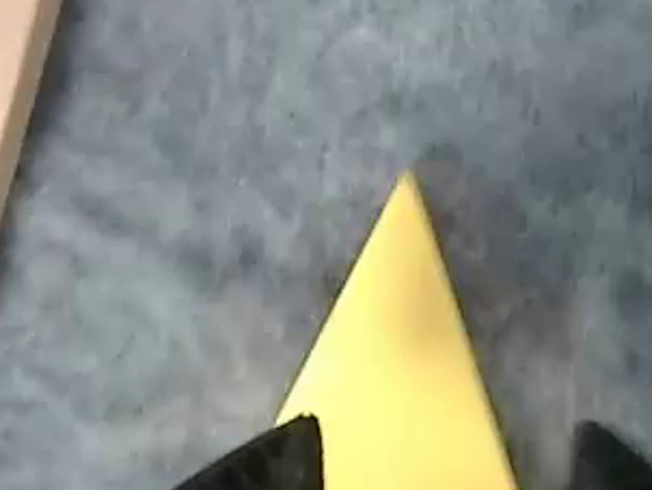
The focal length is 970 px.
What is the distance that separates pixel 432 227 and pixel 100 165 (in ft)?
0.169

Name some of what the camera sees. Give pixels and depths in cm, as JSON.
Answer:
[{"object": "yellow triangle", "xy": [413, 365], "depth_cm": 15.5}]

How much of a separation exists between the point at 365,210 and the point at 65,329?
0.052 m

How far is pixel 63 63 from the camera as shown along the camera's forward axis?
149 mm

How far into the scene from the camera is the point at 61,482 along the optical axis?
167 mm

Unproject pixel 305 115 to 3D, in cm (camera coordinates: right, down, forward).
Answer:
(-0.3, -1.9, 14.8)

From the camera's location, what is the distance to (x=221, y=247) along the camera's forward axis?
154mm

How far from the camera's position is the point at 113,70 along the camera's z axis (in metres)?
0.149

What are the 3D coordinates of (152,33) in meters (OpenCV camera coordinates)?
(-0.025, -0.031, 0.147)

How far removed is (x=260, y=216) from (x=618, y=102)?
0.057 m

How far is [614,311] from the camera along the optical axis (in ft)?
0.496

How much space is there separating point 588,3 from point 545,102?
0.015 metres

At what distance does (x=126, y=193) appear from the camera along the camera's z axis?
0.503 ft

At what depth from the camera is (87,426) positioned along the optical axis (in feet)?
0.538

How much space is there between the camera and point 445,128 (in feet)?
0.479
